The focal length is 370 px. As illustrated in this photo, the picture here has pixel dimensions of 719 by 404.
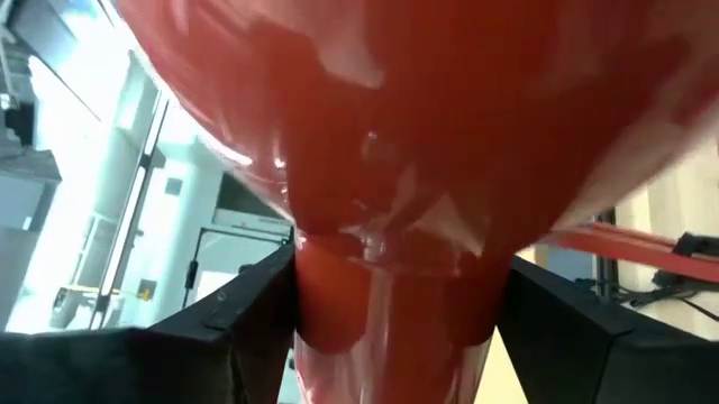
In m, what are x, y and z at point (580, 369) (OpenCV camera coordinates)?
(0.041, 0.031, 0.068)

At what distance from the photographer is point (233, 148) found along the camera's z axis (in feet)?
0.207

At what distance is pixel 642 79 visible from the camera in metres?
0.047

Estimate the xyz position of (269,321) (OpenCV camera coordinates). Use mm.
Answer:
(-19, 24, 76)

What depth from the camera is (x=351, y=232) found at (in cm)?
6.8

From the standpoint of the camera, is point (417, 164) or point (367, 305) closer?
point (417, 164)

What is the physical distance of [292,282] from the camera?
0.090 m

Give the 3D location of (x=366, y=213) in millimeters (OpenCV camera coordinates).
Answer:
(1, 1, 63)

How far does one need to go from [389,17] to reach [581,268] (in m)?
0.663

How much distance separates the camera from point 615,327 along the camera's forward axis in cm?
6.3

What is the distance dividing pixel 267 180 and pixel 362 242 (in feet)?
0.069

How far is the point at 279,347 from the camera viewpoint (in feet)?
0.269

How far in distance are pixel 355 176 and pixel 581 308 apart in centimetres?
5.1

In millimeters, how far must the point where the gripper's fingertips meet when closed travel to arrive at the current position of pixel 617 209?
594

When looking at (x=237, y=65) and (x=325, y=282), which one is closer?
(x=237, y=65)

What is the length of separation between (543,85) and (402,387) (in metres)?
0.070

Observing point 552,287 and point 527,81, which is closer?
point 527,81

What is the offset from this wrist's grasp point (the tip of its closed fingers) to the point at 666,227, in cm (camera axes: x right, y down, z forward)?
(40.4, 1.0, 37.9)

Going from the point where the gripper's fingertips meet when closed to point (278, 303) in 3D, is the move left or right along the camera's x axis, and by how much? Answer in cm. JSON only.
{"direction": "left", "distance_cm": 2.9}

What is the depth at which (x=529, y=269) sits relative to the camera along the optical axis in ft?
0.297

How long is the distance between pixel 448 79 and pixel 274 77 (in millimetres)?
24

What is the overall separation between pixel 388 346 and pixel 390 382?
10 mm

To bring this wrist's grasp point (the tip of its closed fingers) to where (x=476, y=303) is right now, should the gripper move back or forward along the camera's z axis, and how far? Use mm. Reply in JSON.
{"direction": "back", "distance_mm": 31}

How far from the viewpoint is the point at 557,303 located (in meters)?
0.074

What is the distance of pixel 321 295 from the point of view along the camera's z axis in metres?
0.082
